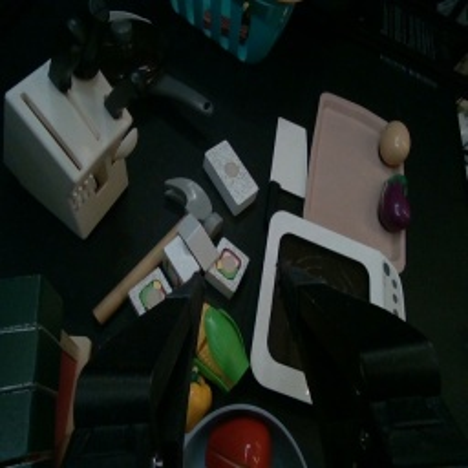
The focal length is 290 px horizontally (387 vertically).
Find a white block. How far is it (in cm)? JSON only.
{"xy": [227, 275], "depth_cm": 34.4}
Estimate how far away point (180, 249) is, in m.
0.330
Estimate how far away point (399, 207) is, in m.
0.423
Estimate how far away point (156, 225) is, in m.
0.369
